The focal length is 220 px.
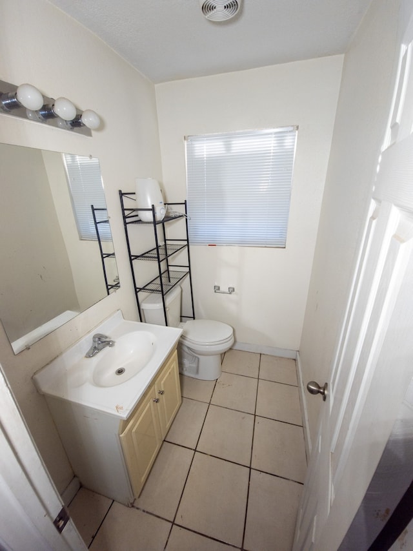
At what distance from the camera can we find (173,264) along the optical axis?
2162mm

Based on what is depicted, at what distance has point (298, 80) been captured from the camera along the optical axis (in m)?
1.48

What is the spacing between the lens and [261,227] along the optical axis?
74.0 inches

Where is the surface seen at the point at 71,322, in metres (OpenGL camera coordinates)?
(-0.72, -0.25, -1.16)

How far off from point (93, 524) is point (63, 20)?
8.11 ft

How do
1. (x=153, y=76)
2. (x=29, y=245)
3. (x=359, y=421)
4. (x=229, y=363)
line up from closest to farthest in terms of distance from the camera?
(x=359, y=421) → (x=29, y=245) → (x=153, y=76) → (x=229, y=363)

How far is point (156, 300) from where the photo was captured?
5.70 ft

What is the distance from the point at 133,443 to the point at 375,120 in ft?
5.83

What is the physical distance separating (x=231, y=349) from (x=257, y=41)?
2.41 meters

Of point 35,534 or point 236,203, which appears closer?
point 35,534

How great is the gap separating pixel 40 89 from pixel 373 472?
5.23 ft

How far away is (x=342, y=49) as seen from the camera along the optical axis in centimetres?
133

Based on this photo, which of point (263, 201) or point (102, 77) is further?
point (263, 201)

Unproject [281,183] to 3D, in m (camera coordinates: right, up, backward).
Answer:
(0.60, 0.73, -1.74)

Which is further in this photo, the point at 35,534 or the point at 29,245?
the point at 29,245

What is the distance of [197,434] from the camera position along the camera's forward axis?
1.54m

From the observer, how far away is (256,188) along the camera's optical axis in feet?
5.89

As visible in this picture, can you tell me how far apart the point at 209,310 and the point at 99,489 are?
148 centimetres

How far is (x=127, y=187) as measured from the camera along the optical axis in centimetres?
149

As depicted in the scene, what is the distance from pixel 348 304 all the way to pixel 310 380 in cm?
119

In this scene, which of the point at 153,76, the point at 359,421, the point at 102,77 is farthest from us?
the point at 153,76

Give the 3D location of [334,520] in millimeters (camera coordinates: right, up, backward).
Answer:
(277, -530, -469)

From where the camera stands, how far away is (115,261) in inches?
56.2
